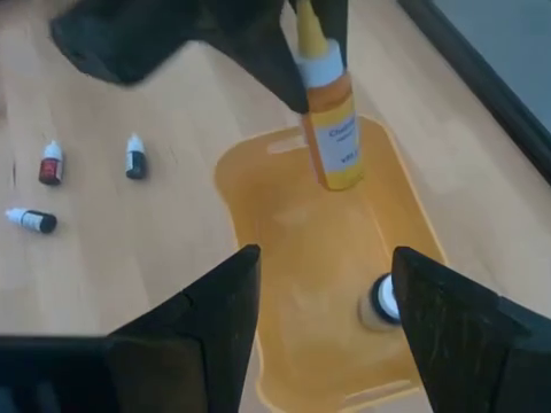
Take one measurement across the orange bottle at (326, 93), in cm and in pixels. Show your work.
Physical size ≈ 2.5 cm
Opposite edges: (307, 96), (352, 91)
Size in pixels = √((352 - 307)² + (96 - 91)²) = 45 px
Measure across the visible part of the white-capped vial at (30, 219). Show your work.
Physical size ≈ 4.9 cm
Opposite edges: (5, 213), (56, 225)
Size in pixels = √((56 - 5)² + (225 - 213)²) = 52 px
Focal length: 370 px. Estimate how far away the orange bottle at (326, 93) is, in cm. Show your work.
Distance = focal length × physical size / size in pixels = 370 × 2.5 / 45 = 20.6 cm
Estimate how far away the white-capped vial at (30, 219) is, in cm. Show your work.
Distance = focal length × physical size / size in pixels = 370 × 4.9 / 52 = 34.9 cm
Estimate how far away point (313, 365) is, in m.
0.30
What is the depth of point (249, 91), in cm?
41.4
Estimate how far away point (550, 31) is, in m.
1.53
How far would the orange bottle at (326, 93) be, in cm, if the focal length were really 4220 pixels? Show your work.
Distance = focal length × physical size / size in pixels = 4220 × 2.5 / 45 = 234.4 cm
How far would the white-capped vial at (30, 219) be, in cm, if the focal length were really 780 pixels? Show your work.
Distance = focal length × physical size / size in pixels = 780 × 4.9 / 52 = 73.5 cm
